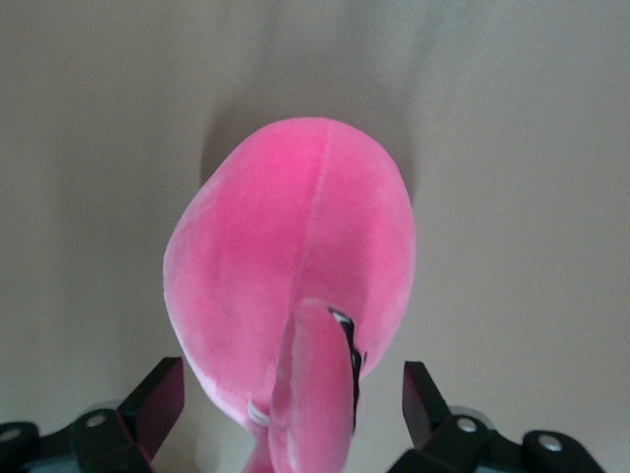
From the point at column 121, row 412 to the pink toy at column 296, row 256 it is eight centimetres.
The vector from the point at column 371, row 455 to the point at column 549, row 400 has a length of seventeen centimetres.
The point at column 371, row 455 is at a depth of thirty-eight centimetres.
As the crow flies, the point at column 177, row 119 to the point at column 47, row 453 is twenty-one centimetres.
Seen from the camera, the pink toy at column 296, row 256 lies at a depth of sixteen centimetres.
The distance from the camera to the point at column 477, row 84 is twenty-two centimetres.
